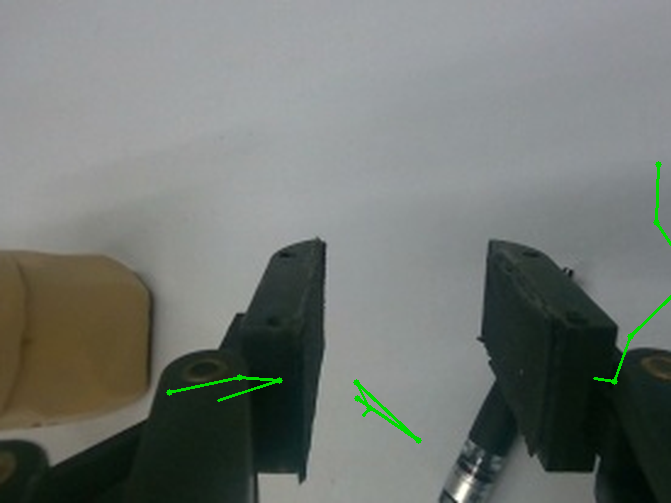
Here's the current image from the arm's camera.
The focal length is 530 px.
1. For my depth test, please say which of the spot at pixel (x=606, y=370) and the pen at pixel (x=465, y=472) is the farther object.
I'd go with the pen at pixel (x=465, y=472).
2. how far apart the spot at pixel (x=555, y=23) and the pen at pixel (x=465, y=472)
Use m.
It's about 0.136 m.
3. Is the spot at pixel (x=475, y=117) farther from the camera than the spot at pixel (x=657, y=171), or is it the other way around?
The spot at pixel (x=475, y=117) lies farther out.
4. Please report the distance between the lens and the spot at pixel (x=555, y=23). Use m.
Close to 0.159 m.
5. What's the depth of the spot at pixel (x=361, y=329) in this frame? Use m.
0.179 m, roughly.
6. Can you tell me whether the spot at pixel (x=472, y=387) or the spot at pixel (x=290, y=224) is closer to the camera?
Should be the spot at pixel (x=472, y=387).
